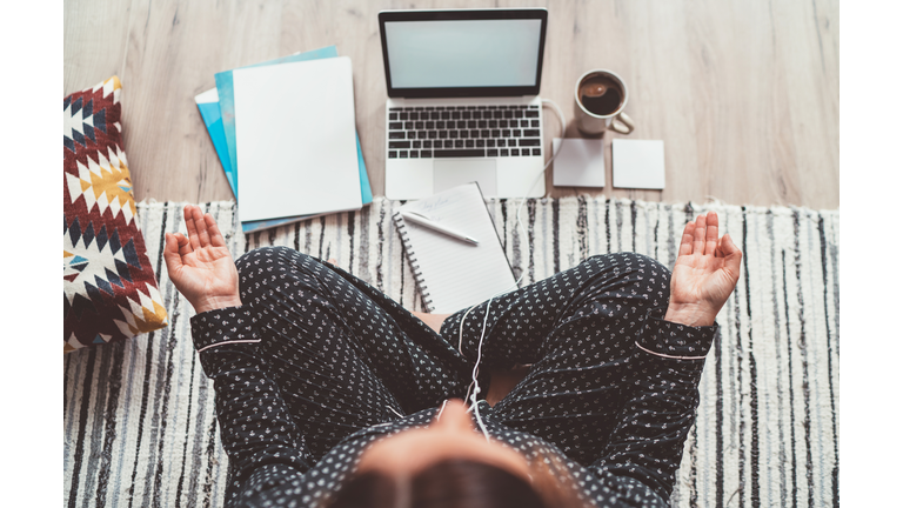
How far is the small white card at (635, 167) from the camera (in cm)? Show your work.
Edge pixels: (612, 164), (664, 164)
Real size parallel to the image plane ≈ 11.3 cm
Size in pixels = 664 - 612 = 52 px
Focal length ≈ 490 px
Distance from the camera = focal length × real size / size in pixels = 490 × 11.3 / 52 = 106.5 cm
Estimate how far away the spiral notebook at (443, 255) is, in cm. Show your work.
Edge pixels: (432, 195), (474, 305)
Real size parallel to the image plane ≈ 24.2 cm
Size in pixels = √((474 - 432)² + (305 - 195)²) = 118 px
Distance from the camera = focal length × real size / size in pixels = 490 × 24.2 / 118 = 100.5 cm
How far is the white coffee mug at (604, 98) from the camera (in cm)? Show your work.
Edge pixels: (598, 69), (598, 135)
Real size parallel to the image plane ≈ 12.8 cm
Size in pixels = 135 - 69 = 66 px
Distance from the camera = focal length × real size / size in pixels = 490 × 12.8 / 66 = 95.0 cm
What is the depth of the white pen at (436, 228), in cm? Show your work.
Edge pixels: (400, 212), (478, 241)
Real size parallel to the image plane ≈ 17.2 cm
Size in pixels = √((478 - 400)² + (241 - 212)²) = 83 px
Distance from the camera = focal length × real size / size in pixels = 490 × 17.2 / 83 = 101.5 cm
